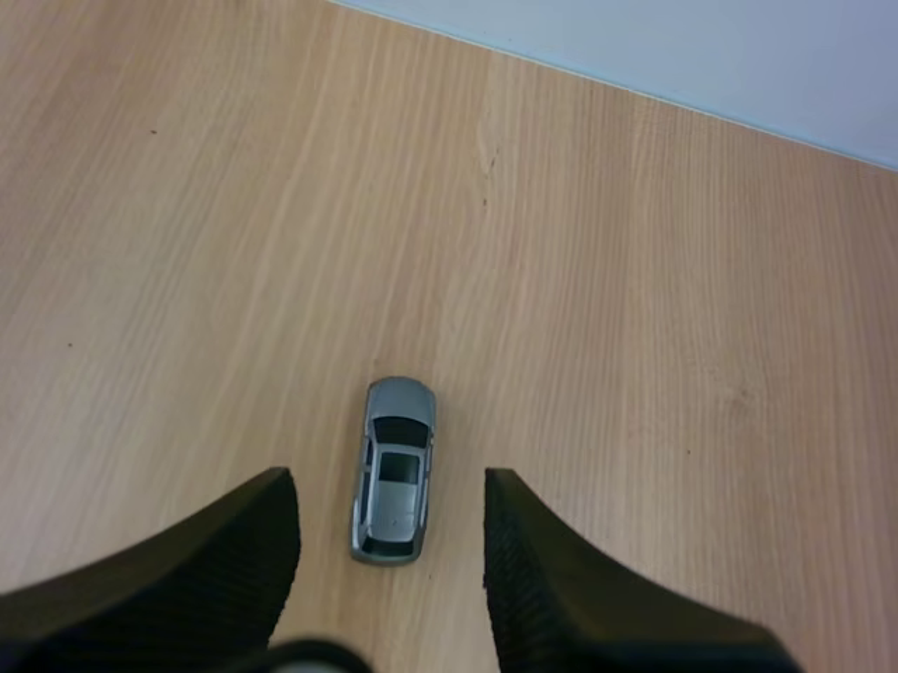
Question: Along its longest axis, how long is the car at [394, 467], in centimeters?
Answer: 6.7 centimeters

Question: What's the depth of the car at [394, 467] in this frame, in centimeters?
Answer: 18.8 centimeters

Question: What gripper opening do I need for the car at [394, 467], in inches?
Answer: 1.0 inches

